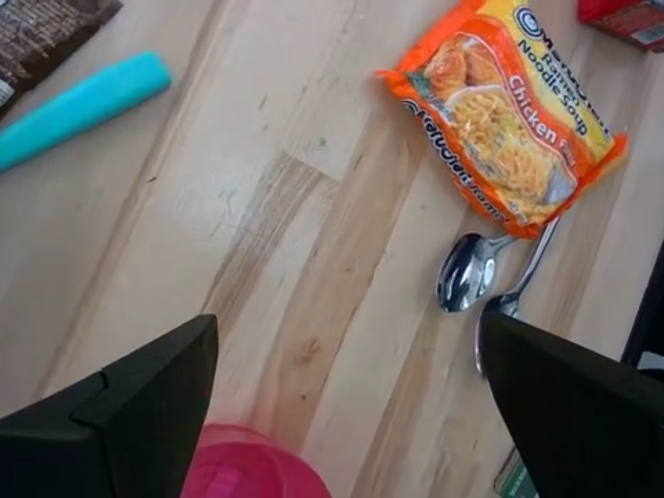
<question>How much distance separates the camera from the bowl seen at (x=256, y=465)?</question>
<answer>Around 24.3 centimetres.</answer>
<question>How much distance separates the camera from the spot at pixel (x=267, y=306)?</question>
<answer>Around 24.8 centimetres.</answer>
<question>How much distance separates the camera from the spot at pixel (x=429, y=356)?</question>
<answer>Around 29.0 centimetres.</answer>
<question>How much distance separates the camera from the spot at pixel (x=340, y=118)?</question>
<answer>Around 25.9 centimetres.</answer>
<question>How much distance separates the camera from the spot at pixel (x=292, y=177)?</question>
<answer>Around 25.0 centimetres.</answer>
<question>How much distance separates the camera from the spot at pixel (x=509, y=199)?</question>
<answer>Around 26.7 centimetres.</answer>
